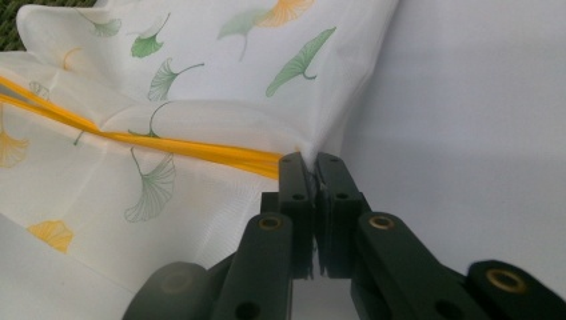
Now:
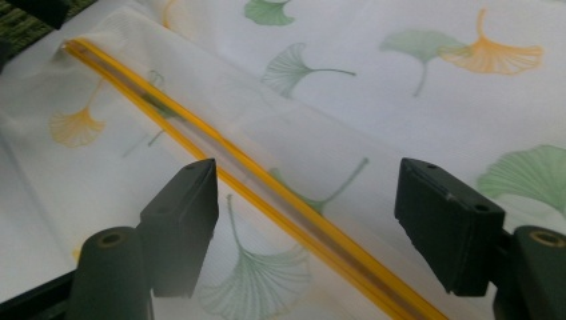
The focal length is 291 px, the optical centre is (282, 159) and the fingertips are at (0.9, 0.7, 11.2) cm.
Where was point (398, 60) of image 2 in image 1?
[229, 41]
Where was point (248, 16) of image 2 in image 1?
[134, 55]
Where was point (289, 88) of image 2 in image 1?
[165, 93]
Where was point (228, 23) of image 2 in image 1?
[122, 65]
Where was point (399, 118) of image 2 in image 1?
[231, 79]
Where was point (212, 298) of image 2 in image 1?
[134, 213]
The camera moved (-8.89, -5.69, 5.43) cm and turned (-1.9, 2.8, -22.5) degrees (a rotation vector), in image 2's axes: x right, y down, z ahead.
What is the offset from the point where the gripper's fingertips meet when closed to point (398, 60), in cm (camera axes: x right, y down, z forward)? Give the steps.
Match in image 1: (229, 41)
Lens distortion: small
With the camera's turn undone = (229, 41) rotated by (1.9, -2.8, 22.5) degrees = (266, 15)
Disparity in x = 266 - 398 = -132 px
Pixels from centre = 266 - 282 = -16 px
Depth = (focal length * move right - pixels from centre * move ahead) / disparity = (291 * (-8.89) - (-16) * 5.43) / (-132) = (-2586.99 - (-86.88)) / (-132) = -2500.11 / (-132) = 18.9 cm
Right of the camera = (x - centre x) * depth / focal length = (398 - 282) * 18.9 / 291 = 7.5 cm
Down from the camera = (y - centre y) * depth / focal length = (60 - 159) * 18.9 / 291 = -6.4 cm
Offset = (right, down, depth) - fingertips = (7.5, -6.4, 18.9) - (0.9, 0.7, 11.2) = (6.6, -7.1, 7.7) cm
Between the fingers? no
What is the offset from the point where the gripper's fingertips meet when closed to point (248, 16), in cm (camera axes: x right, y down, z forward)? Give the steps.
Match in image 1: (134, 55)
Lens distortion: small
With the camera's turn undone = (134, 55) rotated by (1.9, -2.8, 22.5) degrees = (169, -12)
Disparity in x = 169 - 248 = -79 px
Pixels from centre = 169 - 282 = -113 px
Depth = (focal length * move right - pixels from centre * move ahead) / disparity = (291 * (-8.89) - (-113) * 5.43) / (-79) = (-2586.99 - (-613.59)) / (-79) = -1973.4 / (-79) = 25.0 cm
Right of the camera = (x - centre x) * depth / focal length = (248 - 282) * 25.0 / 291 = -2.9 cm
Down from the camera = (y - centre y) * depth / focal length = (16 - 159) * 25.0 / 291 = -12.3 cm
Offset = (right, down, depth) - fingertips = (-2.9, -12.3, 25.0) - (0.9, 0.7, 11.2) = (-3.8, -13.0, 13.8) cm
Between the fingers? no
